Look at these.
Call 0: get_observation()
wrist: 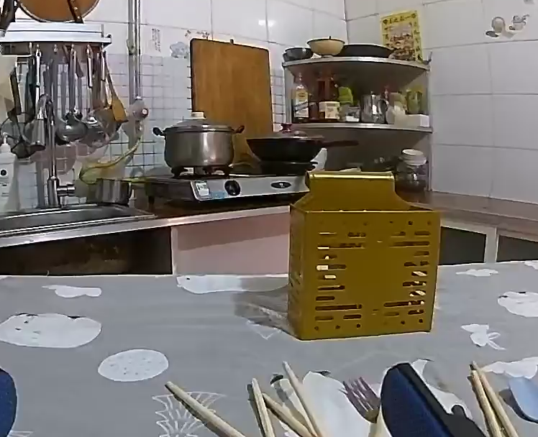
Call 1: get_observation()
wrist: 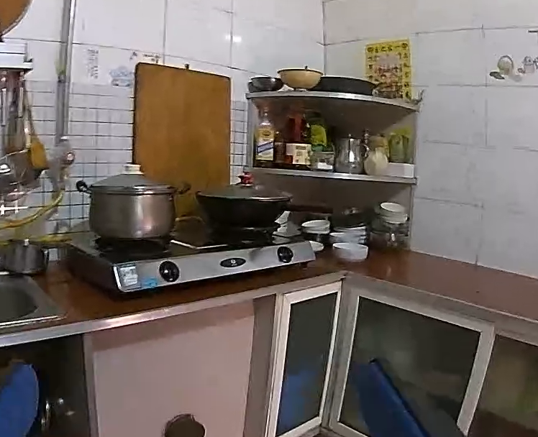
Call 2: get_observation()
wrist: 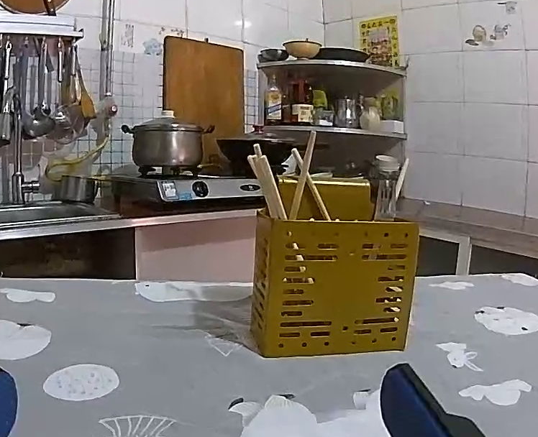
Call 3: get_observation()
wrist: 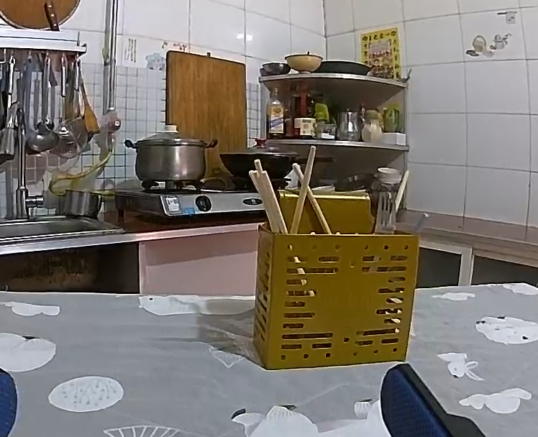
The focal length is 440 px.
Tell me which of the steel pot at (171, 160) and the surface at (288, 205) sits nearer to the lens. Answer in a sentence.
That's the surface at (288, 205).

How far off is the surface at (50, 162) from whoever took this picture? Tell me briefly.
Depth: 1.44m.

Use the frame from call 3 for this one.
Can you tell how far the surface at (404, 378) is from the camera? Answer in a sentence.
It's 0.10m away.

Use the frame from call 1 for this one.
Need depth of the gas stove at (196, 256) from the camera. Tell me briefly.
Approximately 1.13m.

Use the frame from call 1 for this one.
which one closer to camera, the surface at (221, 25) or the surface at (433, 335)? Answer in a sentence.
The surface at (433, 335) is the nearer one.

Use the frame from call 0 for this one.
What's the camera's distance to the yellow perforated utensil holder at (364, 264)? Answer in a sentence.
The depth is 0.43m.

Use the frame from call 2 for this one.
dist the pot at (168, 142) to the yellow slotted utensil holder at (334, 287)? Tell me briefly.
About 1.11m apart.

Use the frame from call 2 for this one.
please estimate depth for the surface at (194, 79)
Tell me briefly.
Around 1.85m.

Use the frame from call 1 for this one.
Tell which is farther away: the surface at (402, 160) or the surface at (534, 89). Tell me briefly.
Looks like the surface at (402, 160).

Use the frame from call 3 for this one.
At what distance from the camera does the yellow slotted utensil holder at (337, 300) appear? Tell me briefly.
Approximately 0.40m.

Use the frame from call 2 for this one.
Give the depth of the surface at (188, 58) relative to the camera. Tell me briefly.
Depth: 1.81m.

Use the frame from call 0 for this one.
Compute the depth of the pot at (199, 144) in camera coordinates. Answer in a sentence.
It's about 1.45m away.

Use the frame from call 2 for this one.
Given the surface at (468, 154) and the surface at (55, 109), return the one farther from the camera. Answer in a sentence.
The surface at (468, 154) sits farther back.

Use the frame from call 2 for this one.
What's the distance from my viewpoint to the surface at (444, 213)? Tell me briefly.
Maybe 1.59m.

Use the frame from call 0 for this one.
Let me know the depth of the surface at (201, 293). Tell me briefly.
0.53m.

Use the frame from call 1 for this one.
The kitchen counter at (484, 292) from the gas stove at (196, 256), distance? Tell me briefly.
Looks like 0.89m.

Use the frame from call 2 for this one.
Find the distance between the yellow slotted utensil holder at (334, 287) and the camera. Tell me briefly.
Roughly 0.40m.

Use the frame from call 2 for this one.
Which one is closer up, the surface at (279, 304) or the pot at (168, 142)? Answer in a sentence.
That's the surface at (279, 304).

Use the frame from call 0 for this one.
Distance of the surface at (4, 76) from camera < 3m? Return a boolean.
true

